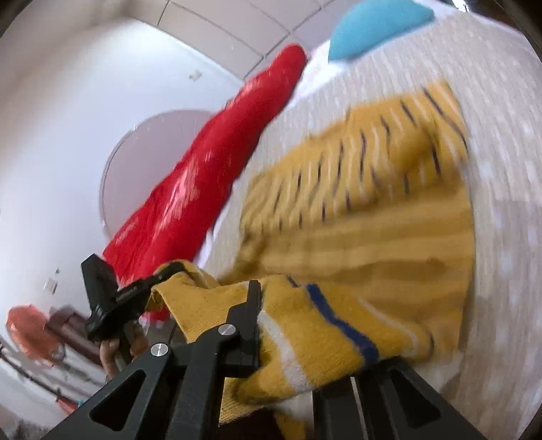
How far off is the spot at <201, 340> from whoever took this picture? About 6.8 cm.
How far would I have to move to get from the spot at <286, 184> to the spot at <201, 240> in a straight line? About 37.2 cm.
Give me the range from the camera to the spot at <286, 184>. About 38.1 cm.
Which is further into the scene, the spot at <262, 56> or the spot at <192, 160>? The spot at <262, 56>.
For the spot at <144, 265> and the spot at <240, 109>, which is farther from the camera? The spot at <240, 109>.
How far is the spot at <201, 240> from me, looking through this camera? About 63.9 cm.
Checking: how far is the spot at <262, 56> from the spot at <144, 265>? About 219.8 cm.
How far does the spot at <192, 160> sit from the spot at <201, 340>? About 69.1 cm.
